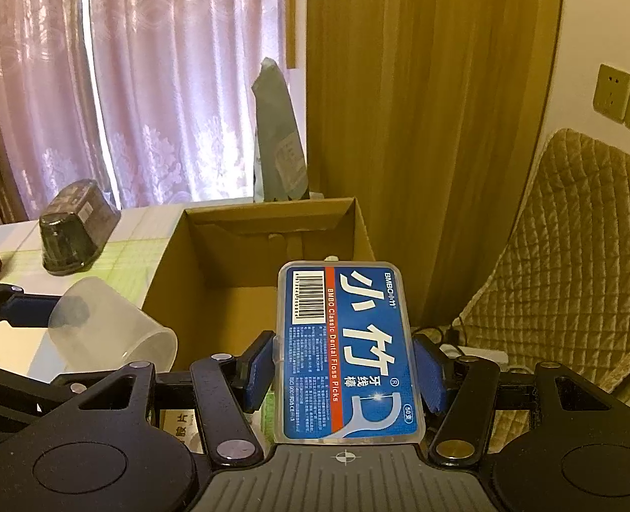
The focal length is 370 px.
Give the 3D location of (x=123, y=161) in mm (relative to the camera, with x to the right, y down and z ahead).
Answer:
(-842, -405, 1449)

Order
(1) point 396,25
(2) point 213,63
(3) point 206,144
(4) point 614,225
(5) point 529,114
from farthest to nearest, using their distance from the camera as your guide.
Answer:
1. (3) point 206,144
2. (2) point 213,63
3. (5) point 529,114
4. (1) point 396,25
5. (4) point 614,225

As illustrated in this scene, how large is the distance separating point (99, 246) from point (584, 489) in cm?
69.3

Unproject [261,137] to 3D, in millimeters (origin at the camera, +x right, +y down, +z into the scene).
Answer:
(-67, -144, 442)

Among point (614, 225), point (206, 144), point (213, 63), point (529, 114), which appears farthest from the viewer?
point (206, 144)

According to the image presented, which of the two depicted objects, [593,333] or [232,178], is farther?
[232,178]

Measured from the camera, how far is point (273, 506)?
0.149ft

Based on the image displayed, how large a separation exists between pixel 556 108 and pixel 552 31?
168 millimetres

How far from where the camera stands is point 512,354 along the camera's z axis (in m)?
0.70

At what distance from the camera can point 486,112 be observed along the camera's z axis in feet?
2.13

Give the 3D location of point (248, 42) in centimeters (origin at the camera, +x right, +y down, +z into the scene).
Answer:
(-26.2, -79.4, 122.5)

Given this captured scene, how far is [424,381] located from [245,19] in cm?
143.0

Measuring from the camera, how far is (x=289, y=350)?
0.413ft

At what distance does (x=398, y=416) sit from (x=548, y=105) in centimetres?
79.4

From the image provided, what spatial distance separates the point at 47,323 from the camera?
0.562ft

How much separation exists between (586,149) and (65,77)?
174.5 centimetres

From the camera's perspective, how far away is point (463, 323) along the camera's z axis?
0.86 meters

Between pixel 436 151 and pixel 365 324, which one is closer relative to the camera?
pixel 365 324

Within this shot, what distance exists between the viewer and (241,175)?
157.2cm

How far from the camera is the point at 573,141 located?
529 mm

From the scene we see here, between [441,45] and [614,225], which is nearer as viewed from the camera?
[614,225]

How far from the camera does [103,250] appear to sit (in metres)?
0.59

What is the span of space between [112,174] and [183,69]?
21.79 inches
